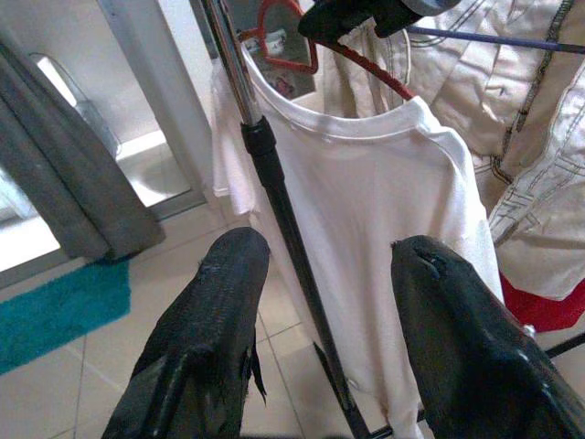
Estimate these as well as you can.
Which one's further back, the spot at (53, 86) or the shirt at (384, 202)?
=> spot at (53, 86)
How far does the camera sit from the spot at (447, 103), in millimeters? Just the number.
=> 473
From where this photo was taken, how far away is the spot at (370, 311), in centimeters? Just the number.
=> 54.6
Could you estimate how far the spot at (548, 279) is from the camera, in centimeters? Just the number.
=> 57.0
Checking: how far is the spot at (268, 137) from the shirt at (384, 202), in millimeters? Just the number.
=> 133
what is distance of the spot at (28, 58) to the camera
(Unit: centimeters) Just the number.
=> 93.0
